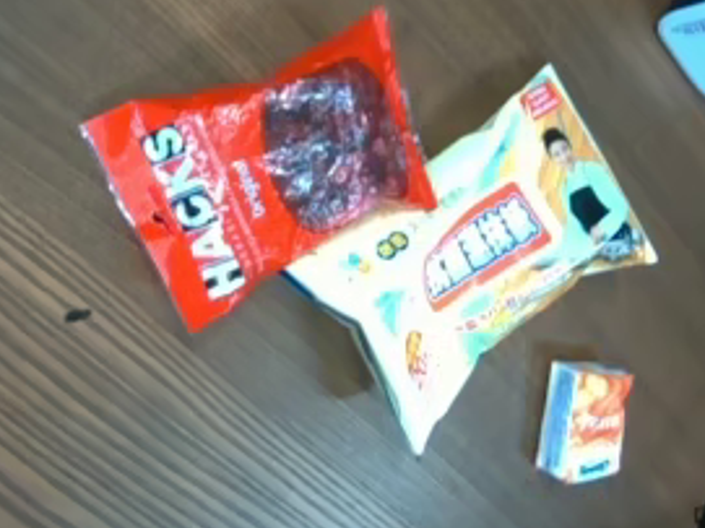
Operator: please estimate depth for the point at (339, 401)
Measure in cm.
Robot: The depth of the point at (339, 401) is 48.9 centimeters.
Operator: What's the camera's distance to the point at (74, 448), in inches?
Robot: From the lens, the point at (74, 448) is about 16.2 inches away.
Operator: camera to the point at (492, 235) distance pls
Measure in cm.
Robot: The z-distance from the camera to the point at (492, 235) is 49.2 centimeters.
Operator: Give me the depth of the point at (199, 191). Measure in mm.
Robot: In this image, the depth of the point at (199, 191) is roughly 400 millimeters.
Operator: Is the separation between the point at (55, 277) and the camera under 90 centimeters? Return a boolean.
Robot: true
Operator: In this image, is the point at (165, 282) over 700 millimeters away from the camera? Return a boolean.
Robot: false
